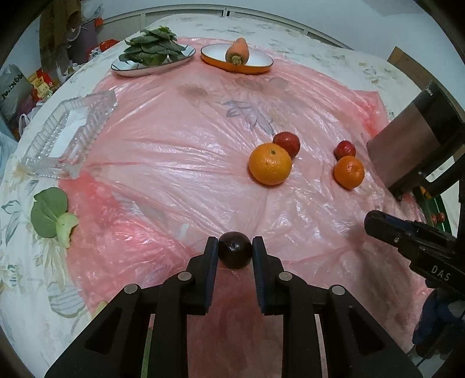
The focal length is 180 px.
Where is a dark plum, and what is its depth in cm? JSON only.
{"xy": [234, 253], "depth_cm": 11.1}
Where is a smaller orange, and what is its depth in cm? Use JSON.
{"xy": [349, 171], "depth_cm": 19.2}
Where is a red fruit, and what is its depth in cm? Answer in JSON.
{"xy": [287, 144], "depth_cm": 19.1}
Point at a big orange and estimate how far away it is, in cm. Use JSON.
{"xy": [269, 164], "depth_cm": 16.6}
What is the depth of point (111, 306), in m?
0.050
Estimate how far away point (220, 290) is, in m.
0.128
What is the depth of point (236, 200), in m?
0.168
